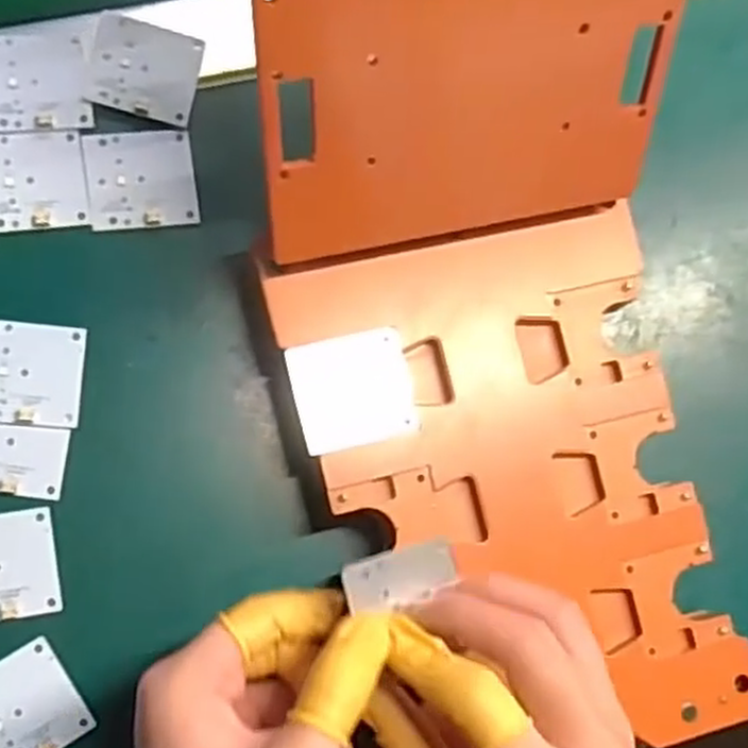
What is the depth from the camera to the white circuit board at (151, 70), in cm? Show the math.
Edges: (85, 53), (197, 86)
Physical size across the view ≈ 5.3 cm
Size in the image = √((197 - 85)² + (86 - 53)²) = 117 px
Focal length ≈ 820 px
Distance from the camera = focal length · physical size / size in the image = 820 · 5.3 / 117 = 37.1 cm
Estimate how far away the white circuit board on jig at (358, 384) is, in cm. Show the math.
Edges: (294, 404), (412, 375)
Physical size across the view ≈ 5.0 cm
Size in the image = √((412 - 294)² + (404 - 375)²) = 122 px
Distance from the camera = focal length · physical size / size in the image = 820 · 5.0 / 122 = 33.6 cm
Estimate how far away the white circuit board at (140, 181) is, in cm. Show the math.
Edges: (85, 179), (195, 180)
Physical size across the view ≈ 4.9 cm
Size in the image = √((195 - 85)² + (180 - 179)²) = 110 px
Distance from the camera = focal length · physical size / size in the image = 820 · 4.9 / 110 = 36.5 cm
